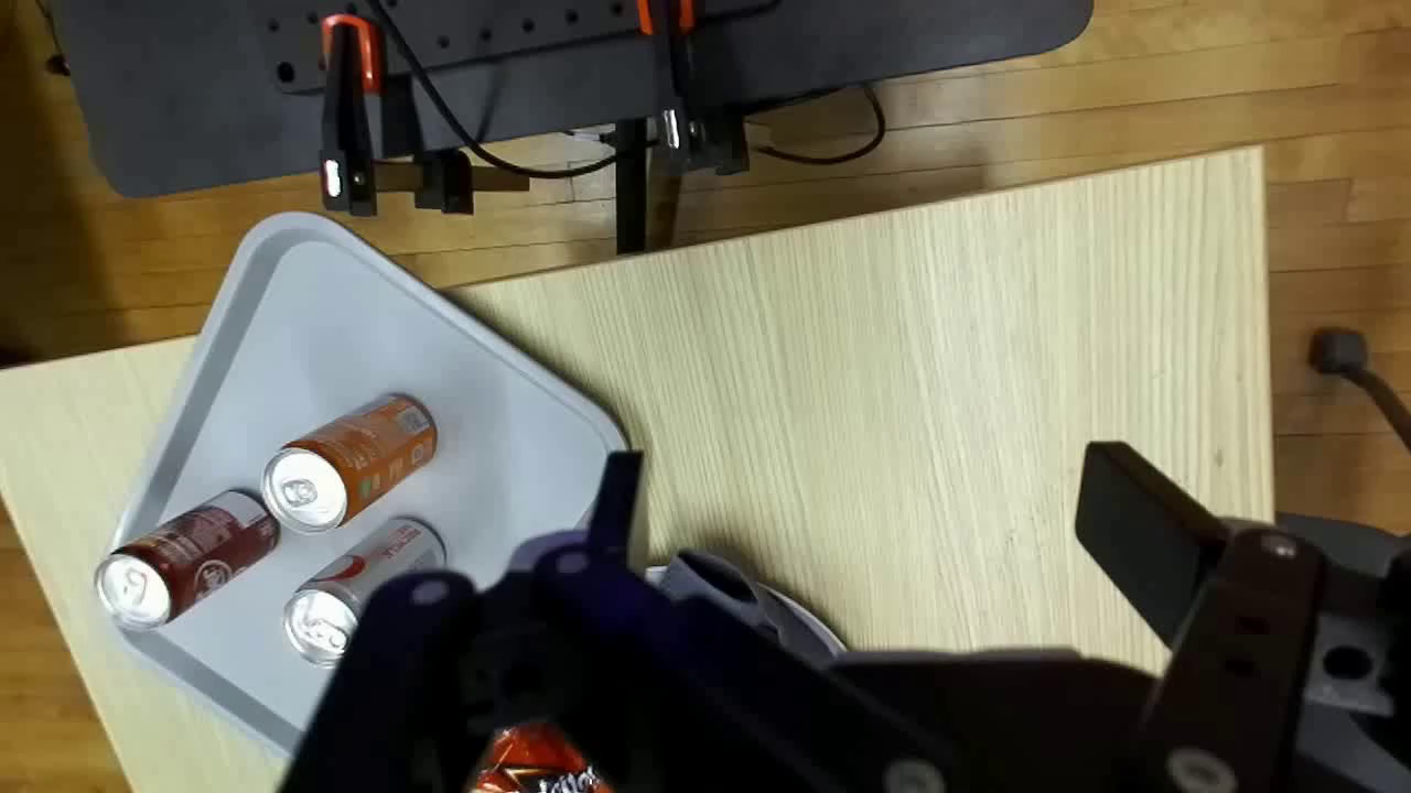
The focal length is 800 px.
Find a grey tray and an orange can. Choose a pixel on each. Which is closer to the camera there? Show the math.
Grey tray: at (331, 332), depth ≈ 55.0 cm
Orange can: at (335, 469), depth ≈ 45.8 cm
Compare the depths: 45.8 < 55.0
Answer: orange can
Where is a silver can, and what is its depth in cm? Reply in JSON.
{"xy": [404, 549], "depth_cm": 54.4}
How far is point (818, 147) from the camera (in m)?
1.149
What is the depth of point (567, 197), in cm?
125.3
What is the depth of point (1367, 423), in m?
1.093
